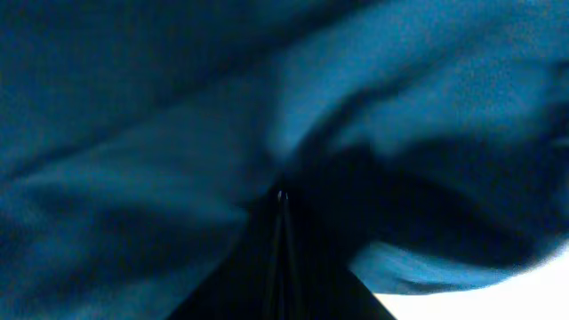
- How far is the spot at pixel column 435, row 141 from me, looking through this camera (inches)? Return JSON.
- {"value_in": 4.6}
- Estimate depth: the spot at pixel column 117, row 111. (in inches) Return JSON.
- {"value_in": 4.1}
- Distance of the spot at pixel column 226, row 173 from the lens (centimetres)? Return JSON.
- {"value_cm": 11.7}
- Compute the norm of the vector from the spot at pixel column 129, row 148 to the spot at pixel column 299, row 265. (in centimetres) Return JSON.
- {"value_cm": 8.4}
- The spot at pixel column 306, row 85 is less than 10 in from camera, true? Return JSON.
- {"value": true}
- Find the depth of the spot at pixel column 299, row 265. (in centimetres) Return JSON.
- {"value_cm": 6.1}
